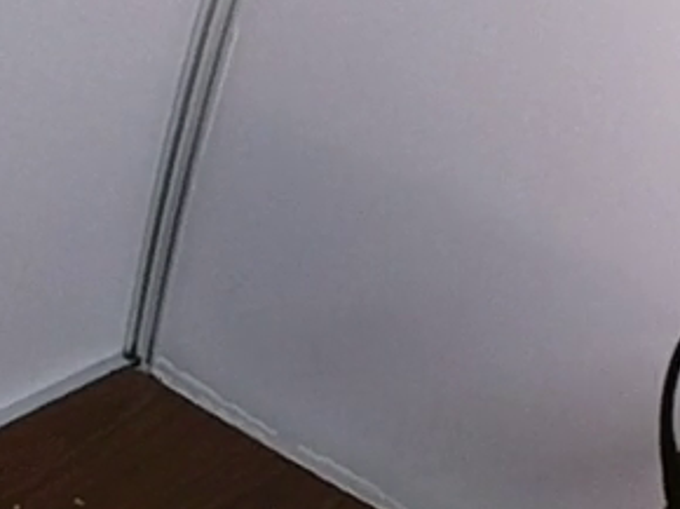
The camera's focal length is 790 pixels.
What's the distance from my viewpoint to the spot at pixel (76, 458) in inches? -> The camera is 28.4 inches from the spot at pixel (76, 458).
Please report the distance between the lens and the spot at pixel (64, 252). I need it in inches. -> Roughly 30.8 inches.
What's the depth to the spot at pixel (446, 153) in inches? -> That's 29.5 inches.
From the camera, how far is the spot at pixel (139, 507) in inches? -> That's 26.9 inches.
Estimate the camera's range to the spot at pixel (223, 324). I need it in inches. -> Maybe 35.8 inches.
